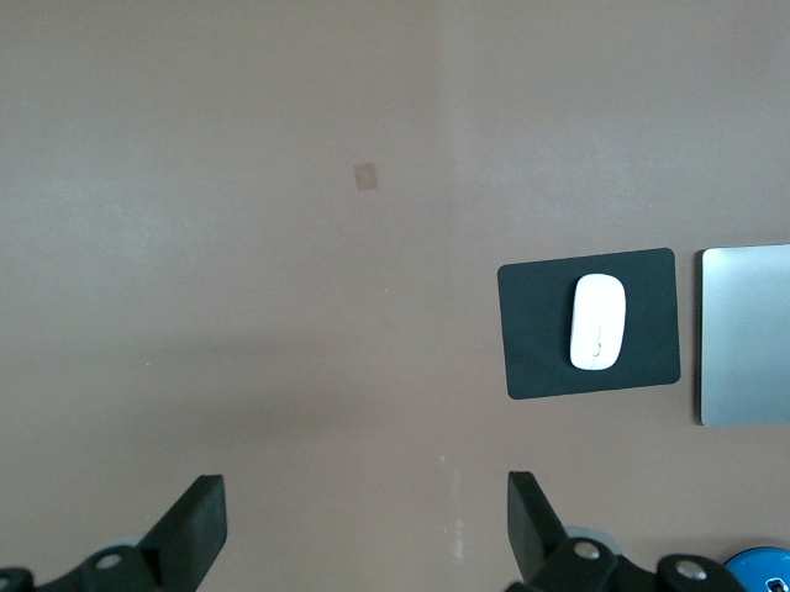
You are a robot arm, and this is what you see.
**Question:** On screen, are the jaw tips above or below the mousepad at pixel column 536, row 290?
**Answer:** In the picture, the jaw tips are below the mousepad at pixel column 536, row 290.

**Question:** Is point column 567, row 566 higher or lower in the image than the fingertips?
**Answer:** Point column 567, row 566 is lower in the image.

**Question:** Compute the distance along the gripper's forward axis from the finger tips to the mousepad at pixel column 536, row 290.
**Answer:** Still 401 mm.

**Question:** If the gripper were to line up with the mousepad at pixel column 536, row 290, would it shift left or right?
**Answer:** Confirmed: right.

